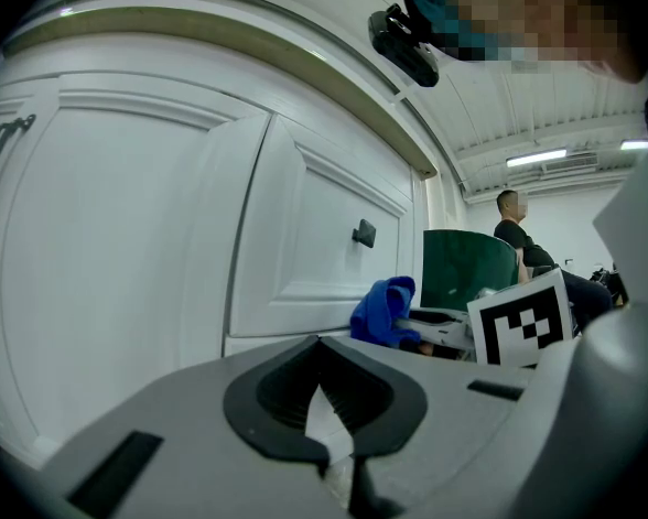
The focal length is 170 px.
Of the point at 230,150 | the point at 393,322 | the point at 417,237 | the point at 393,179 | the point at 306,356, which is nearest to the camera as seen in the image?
the point at 306,356

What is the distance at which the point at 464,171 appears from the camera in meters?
2.771

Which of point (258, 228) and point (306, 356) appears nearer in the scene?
point (306, 356)

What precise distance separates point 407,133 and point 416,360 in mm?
349

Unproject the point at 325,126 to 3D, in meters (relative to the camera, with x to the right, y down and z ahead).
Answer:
(0.003, -0.175, 0.181)

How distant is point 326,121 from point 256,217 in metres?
0.168

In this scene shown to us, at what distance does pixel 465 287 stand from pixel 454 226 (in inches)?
117.06

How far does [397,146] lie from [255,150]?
28.3 cm

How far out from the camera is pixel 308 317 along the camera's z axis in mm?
162

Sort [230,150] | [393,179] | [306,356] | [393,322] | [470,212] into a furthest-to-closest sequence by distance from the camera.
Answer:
1. [470,212]
2. [393,179]
3. [393,322]
4. [230,150]
5. [306,356]

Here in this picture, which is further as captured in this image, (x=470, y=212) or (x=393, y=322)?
(x=470, y=212)

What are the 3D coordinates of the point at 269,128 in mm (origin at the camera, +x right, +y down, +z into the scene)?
(-55, -134, 137)

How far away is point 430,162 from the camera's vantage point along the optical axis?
0.305 metres

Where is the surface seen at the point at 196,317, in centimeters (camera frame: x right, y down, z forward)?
(-9.7, 4.5, 10.5)

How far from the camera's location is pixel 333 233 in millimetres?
192

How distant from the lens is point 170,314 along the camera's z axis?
0.094 m

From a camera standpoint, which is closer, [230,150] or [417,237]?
[230,150]

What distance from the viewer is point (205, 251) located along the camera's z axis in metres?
0.111

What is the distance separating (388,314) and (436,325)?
0.193 ft

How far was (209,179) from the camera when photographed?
0.111 metres

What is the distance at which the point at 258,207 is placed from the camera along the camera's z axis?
135 mm

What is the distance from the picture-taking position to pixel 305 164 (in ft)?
0.536

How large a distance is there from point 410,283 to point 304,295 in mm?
118
